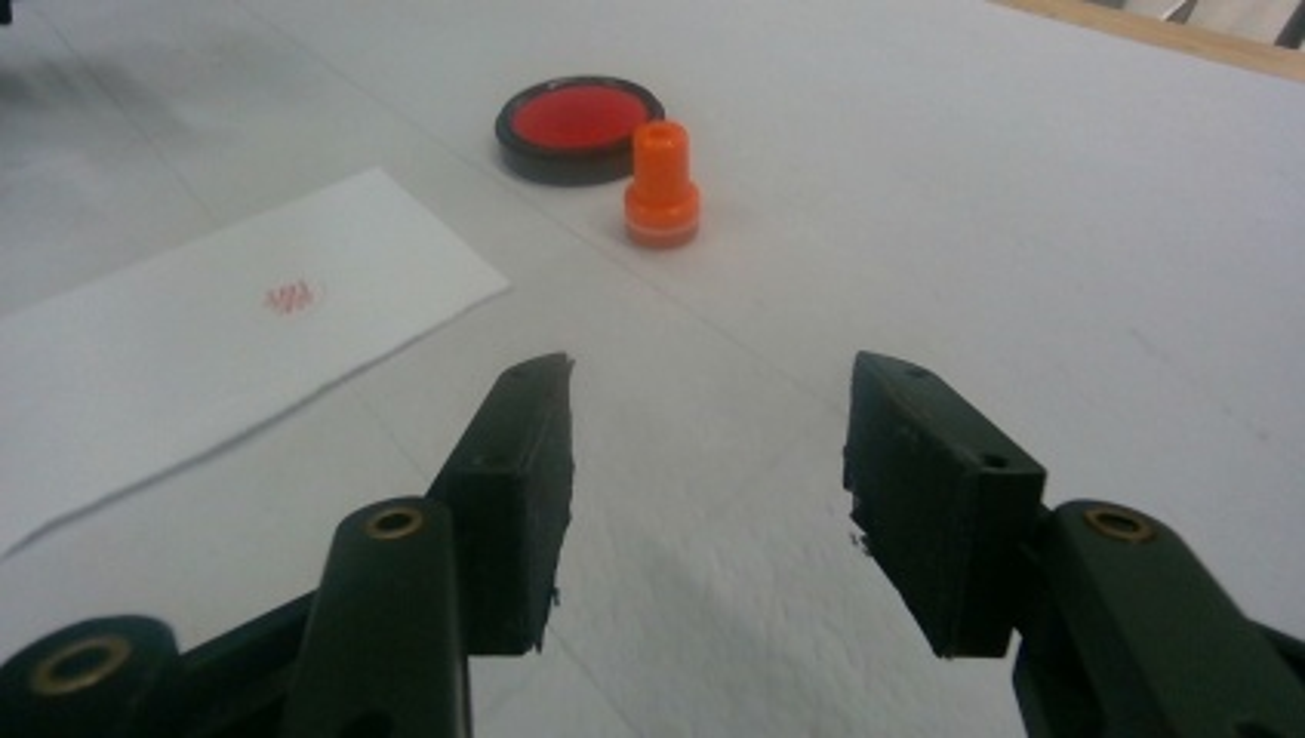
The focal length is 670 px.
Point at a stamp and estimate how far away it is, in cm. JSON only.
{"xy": [663, 186], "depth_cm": 21.7}
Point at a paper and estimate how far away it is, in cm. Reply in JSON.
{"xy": [186, 349], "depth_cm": 20.6}
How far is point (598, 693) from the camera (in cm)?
13.5
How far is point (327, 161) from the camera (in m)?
0.279
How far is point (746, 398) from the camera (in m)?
0.185
